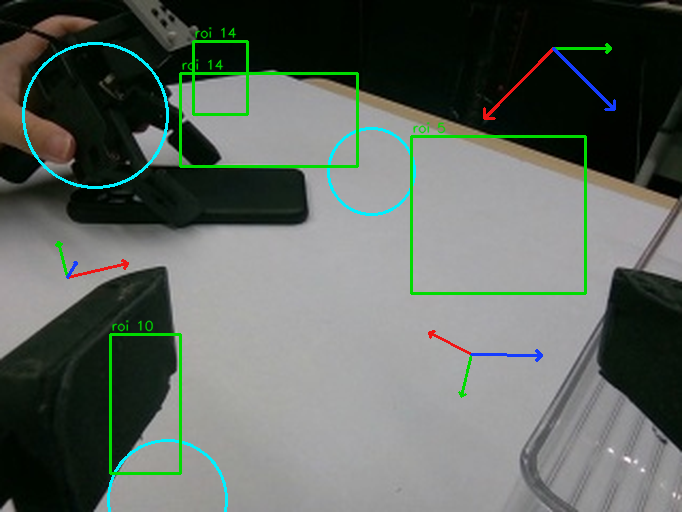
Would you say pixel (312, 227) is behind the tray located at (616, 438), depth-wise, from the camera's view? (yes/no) Yes.
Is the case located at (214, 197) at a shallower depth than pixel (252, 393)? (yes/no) No.
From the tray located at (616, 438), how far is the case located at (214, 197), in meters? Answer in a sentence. Measured in 3D, the distance from the tray located at (616, 438) to the case located at (214, 197) is 0.281 metres.
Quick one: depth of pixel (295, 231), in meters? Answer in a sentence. The camera is separated from pixel (295, 231) by 0.326 metres.
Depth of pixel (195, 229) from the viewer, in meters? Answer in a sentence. Judging by eye, pixel (195, 229) is 0.319 metres from the camera.
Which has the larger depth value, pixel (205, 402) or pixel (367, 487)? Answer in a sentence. Of the pair pixel (205, 402) and pixel (367, 487), the one farther out is pixel (205, 402).
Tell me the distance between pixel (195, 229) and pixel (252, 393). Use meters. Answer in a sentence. The distance separating pixel (195, 229) and pixel (252, 393) is roughly 0.148 metres.
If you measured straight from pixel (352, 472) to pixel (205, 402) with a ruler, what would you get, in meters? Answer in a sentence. The distance of pixel (352, 472) from pixel (205, 402) is about 0.072 metres.
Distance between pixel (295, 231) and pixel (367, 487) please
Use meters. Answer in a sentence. In the real scene, pixel (295, 231) and pixel (367, 487) are separated by 0.187 metres, point to point.
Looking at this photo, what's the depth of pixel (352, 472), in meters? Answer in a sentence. The estimated depth of pixel (352, 472) from the camera is 0.183 metres.
